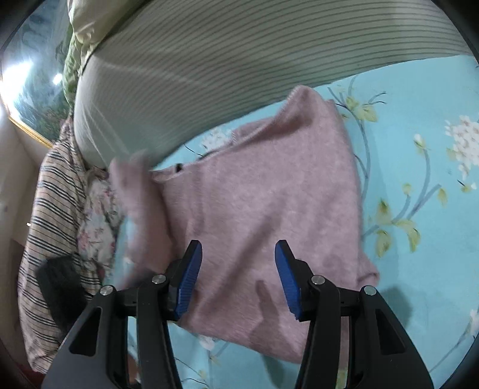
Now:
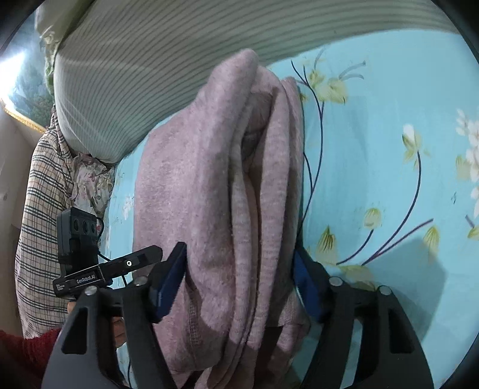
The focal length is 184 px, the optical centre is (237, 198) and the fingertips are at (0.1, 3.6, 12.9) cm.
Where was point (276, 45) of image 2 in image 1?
[316, 73]
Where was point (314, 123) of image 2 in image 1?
[358, 135]
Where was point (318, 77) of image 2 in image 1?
[353, 102]
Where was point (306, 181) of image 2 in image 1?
[360, 172]
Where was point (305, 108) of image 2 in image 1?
[346, 124]
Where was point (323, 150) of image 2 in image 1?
[369, 153]
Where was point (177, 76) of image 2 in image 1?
[225, 92]
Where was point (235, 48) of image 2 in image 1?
[282, 73]
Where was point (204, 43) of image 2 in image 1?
[255, 66]
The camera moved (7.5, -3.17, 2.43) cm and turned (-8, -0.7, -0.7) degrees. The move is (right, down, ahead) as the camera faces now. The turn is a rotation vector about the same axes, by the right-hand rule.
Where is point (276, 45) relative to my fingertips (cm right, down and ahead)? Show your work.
Match in image 1: (316, 73)
Lens distortion: too large to triangulate
Estimated depth ≈ 15.2 cm
Right of the camera ≈ 4.5 cm
Down from the camera ≈ -17.4 cm
From the fingertips = (right, down, depth) - fingertips = (4.5, -17.4, 15.2) - (0.1, 3.6, 12.9) = (4.4, -21.0, 2.3) cm
If I closed now, would that point be between the fingertips? no
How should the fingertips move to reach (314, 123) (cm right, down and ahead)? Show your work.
Match in image 1: (358, 135)
Lens distortion: too large to triangulate
Estimated depth ≈ 12.1 cm
Right of the camera ≈ 5.7 cm
Down from the camera ≈ -5.6 cm
From the fingertips = (right, down, depth) - fingertips = (5.7, -5.6, 12.1) - (0.1, 3.6, 12.9) = (5.6, -9.2, -0.8) cm
If I closed now, would that point be between the fingertips? no
